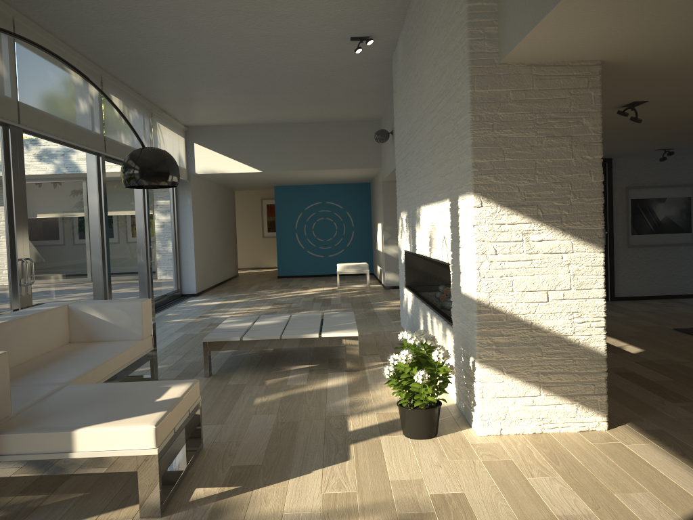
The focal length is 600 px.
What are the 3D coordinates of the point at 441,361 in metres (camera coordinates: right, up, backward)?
(0.49, -0.56, -3.07)

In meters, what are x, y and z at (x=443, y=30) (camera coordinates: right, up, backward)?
(0.60, 1.37, -3.71)

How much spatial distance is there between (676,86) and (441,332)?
7.19ft

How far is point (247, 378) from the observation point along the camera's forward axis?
4618mm

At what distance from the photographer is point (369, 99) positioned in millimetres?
8987

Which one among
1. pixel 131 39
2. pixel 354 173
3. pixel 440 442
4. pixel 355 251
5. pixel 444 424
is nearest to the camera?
pixel 440 442

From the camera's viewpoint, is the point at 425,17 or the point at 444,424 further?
the point at 425,17

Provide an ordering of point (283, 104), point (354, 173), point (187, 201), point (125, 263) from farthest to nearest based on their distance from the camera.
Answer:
point (354, 173), point (187, 201), point (283, 104), point (125, 263)

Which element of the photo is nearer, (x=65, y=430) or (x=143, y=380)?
(x=65, y=430)

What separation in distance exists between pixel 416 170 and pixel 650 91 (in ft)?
6.20

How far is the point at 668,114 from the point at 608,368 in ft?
6.90

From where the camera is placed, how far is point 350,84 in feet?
26.3

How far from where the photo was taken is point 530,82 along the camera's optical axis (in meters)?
3.12

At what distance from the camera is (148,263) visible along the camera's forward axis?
877 cm

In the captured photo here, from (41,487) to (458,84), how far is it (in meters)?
2.91

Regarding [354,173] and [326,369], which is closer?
[326,369]

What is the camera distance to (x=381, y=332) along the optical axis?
21.1 ft

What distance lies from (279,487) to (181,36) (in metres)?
4.66

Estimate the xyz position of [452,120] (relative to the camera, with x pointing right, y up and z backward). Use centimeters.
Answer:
(63, 79, -357)

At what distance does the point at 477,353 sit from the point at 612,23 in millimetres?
1689

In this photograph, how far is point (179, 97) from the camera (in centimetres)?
841

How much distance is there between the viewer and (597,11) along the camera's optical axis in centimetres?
239

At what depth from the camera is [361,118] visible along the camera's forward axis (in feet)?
34.5
